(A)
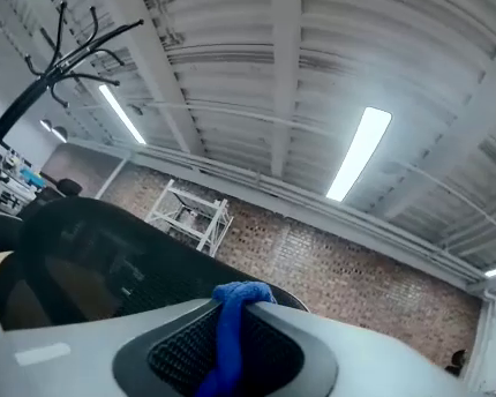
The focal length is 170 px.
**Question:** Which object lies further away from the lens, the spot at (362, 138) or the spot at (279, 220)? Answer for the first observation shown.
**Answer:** the spot at (279, 220)

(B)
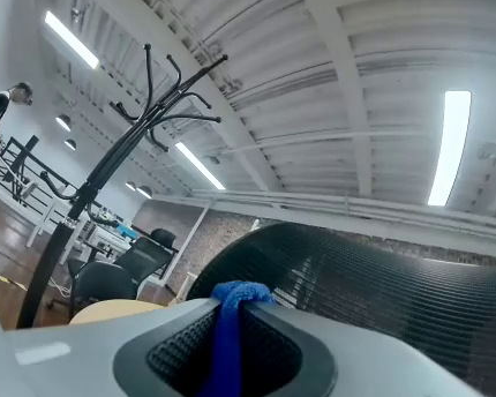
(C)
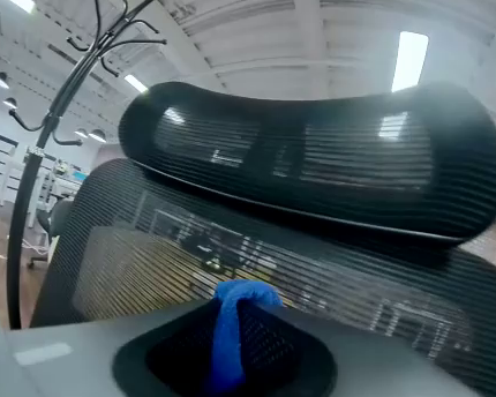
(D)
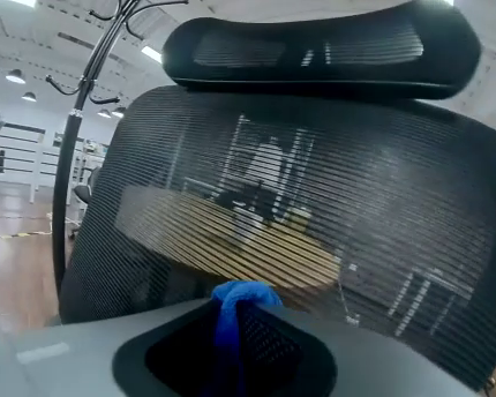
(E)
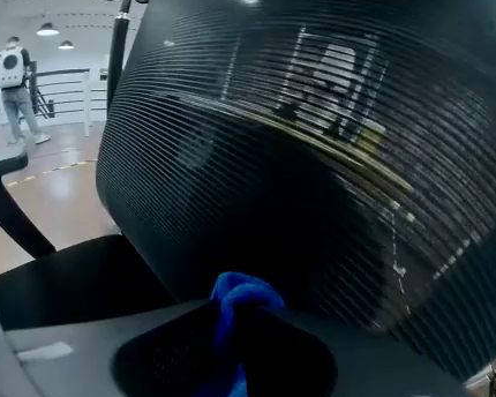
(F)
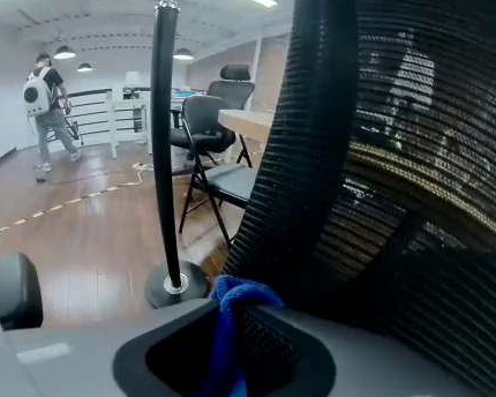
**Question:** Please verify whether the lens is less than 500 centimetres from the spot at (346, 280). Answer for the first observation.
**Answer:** yep

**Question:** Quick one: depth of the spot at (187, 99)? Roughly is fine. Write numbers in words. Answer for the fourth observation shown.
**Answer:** twenty-two centimetres

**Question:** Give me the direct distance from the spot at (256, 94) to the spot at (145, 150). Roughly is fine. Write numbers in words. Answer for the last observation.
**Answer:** two hundred seventy-six centimetres

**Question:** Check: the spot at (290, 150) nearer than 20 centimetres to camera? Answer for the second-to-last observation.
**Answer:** yep

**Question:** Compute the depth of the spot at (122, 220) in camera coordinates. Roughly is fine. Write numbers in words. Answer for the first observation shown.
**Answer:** nineteen centimetres

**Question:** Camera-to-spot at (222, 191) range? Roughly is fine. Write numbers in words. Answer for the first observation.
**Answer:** three hundred seven centimetres

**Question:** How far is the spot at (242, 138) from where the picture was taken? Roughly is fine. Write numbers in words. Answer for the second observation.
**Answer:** two hundred forty-six centimetres

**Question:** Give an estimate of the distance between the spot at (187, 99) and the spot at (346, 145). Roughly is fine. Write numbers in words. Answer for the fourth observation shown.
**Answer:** twenty-one centimetres

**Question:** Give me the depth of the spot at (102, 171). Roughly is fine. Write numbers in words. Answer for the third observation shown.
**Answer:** twenty-two centimetres

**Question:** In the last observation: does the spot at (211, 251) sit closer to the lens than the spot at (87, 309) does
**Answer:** nope

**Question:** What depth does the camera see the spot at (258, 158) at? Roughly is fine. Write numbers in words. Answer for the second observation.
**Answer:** two hundred seventy-nine centimetres

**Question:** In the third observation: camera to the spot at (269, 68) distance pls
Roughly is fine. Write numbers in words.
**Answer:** one hundred ninety-nine centimetres

